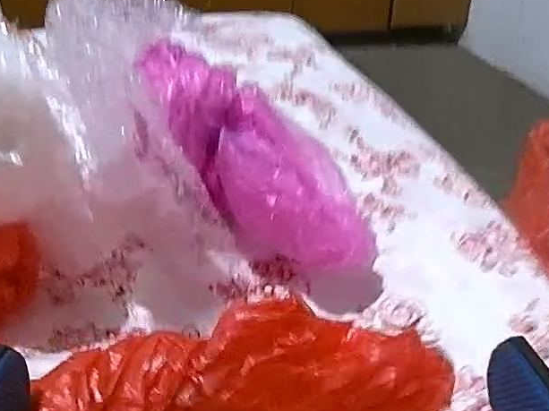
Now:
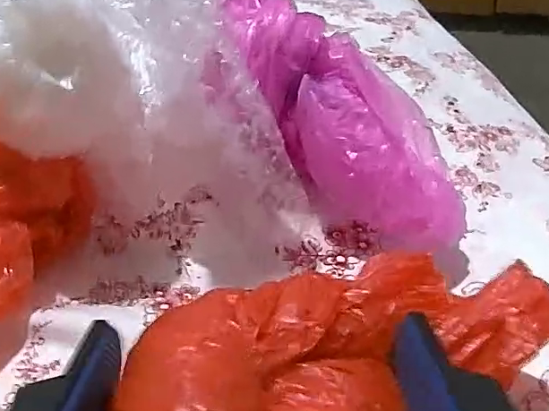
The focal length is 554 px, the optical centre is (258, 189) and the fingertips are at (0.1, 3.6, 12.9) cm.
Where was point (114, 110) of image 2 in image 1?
[55, 176]
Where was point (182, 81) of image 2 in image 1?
[113, 144]
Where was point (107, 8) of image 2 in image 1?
[44, 84]
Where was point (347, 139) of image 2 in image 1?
[265, 186]
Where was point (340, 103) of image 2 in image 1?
[257, 152]
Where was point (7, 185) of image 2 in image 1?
out of view
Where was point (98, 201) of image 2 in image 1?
[43, 257]
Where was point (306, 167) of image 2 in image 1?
[230, 212]
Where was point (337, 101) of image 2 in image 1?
[253, 151]
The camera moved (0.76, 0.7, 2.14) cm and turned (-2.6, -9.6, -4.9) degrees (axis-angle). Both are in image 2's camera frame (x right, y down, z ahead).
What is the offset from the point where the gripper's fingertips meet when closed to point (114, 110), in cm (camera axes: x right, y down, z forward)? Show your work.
Match in image 1: (55, 176)
Lens distortion: too large to triangulate
Depth by eye ~ 15.7 cm
Right of the camera = (x - centre x) * depth / focal length = (114 - 258) * 15.7 / 554 = -4.1 cm
Down from the camera = (y - centre y) * depth / focal length = (110 - 189) * 15.7 / 554 = -2.2 cm
Offset = (right, down, depth) - fingertips = (-4.1, -2.2, 15.7) - (0.1, 3.6, 12.9) = (-4.2, -5.8, 2.8) cm
Would closing now pinch that exact spot? no
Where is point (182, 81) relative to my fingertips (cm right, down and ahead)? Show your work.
Match in image 1: (113, 144)
Lens distortion: small
Without the rotation = (113, 144) rotated by (2.6, 9.6, 4.9) degrees = (214, 112)
Shift in x = 214 - 182 = 32 px
Pixels from centre = 214 - 258 = -44 px
Depth = (focal length * move right - pixels from centre * move ahead) / shift = (554 * 0.76 - (-44) * 2.14) / 32 = (421.04 - (-94.16)) / 32 = 515.2 / 32 = 16.1 cm
Right of the camera = (x - centre x) * depth / focal length = (182 - 258) * 16.1 / 554 = -2.2 cm
Down from the camera = (y - centre y) * depth / focal length = (81 - 189) * 16.1 / 554 = -3.1 cm
Offset = (right, down, depth) - fingertips = (-2.2, -3.1, 16.1) - (0.1, 3.6, 12.9) = (-2.3, -6.7, 3.2) cm
Would closing now pinch that exact spot? no
